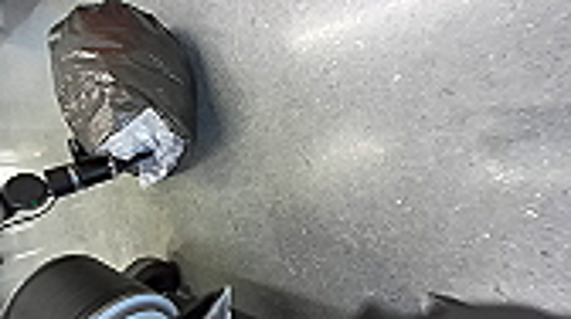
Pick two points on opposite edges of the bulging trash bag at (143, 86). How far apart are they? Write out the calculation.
Real span ≈ 22.0 cm
Edge pixels: (62, 110), (189, 74)
Span in the image = √((189 - 62)² + (110 - 74)²) = 132 px
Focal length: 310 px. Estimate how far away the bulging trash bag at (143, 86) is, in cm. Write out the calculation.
Depth = focal length · real span / span in the image = 310 · 22.0 / 132 = 51.7 cm
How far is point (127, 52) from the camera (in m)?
0.50
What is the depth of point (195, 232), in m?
0.69
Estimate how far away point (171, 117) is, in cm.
53.9
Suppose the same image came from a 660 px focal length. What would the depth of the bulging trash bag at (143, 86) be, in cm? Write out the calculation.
Depth = focal length · real span / span in the image = 660 · 22.0 / 132 = 110.0 cm
